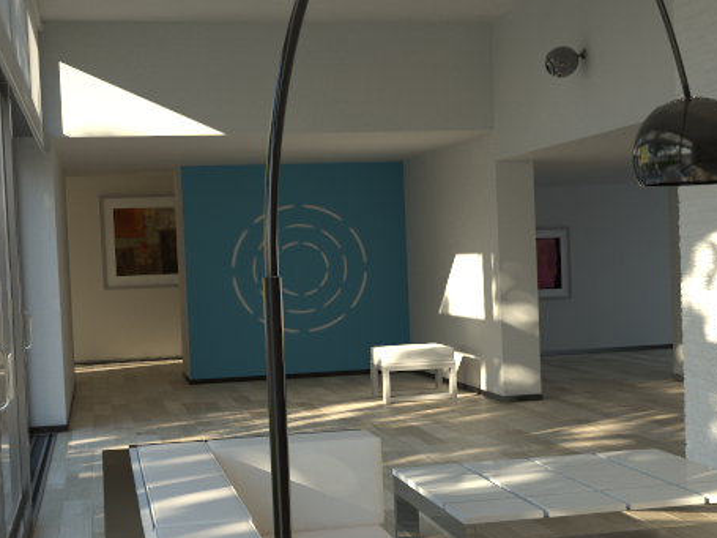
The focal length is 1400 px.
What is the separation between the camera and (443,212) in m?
13.0

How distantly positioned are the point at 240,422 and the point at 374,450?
641 cm

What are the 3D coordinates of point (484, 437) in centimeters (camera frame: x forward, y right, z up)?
(918, 83, -112)

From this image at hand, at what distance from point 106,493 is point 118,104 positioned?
290 inches

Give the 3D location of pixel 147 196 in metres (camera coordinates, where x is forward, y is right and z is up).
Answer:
(17.92, -2.66, 0.91)

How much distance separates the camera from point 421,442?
9.09m

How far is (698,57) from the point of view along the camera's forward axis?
6.98 metres

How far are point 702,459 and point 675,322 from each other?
5.55 meters

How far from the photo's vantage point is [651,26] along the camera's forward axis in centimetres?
797

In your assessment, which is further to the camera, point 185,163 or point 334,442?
point 185,163

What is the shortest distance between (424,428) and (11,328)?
12.7 ft

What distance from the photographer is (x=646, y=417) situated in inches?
388

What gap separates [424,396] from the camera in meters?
11.6

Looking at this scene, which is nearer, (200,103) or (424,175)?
(200,103)

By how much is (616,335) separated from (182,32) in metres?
7.40

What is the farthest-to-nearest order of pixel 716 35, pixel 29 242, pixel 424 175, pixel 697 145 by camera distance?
pixel 424 175 → pixel 29 242 → pixel 716 35 → pixel 697 145

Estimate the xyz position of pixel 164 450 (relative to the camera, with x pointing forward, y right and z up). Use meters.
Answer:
(4.36, -0.60, -0.56)

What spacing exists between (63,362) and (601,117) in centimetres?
461

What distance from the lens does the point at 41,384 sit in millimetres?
10589

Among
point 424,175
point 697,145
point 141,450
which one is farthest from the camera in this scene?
point 424,175

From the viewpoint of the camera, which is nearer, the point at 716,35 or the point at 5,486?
the point at 5,486

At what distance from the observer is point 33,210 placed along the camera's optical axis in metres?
10.6

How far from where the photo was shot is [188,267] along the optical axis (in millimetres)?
14210
